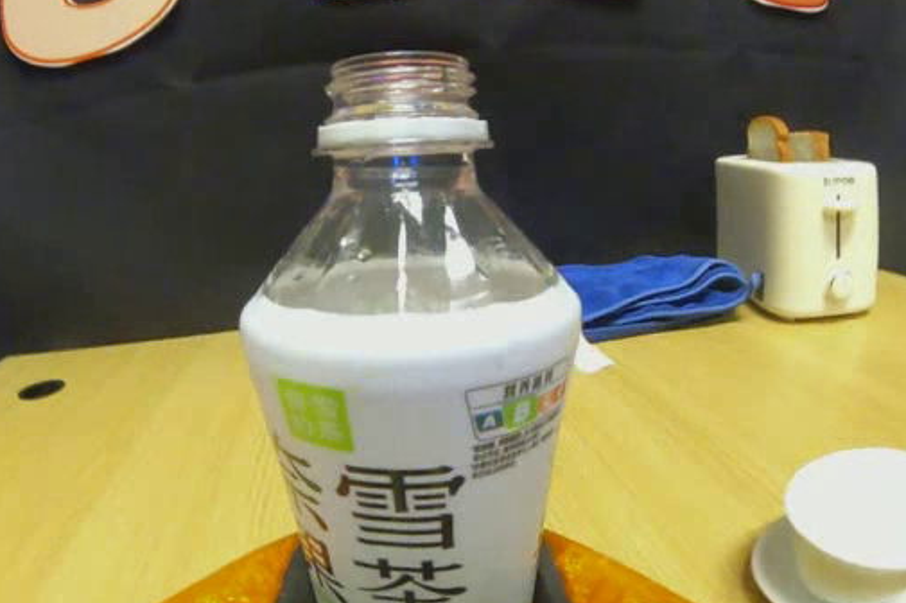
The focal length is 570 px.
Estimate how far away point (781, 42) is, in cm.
51.4
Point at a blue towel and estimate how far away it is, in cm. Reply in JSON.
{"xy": [648, 293], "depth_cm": 47.1}
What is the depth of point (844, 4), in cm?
46.8
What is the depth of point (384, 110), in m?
0.087
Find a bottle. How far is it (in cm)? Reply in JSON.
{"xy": [409, 325], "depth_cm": 7.6}
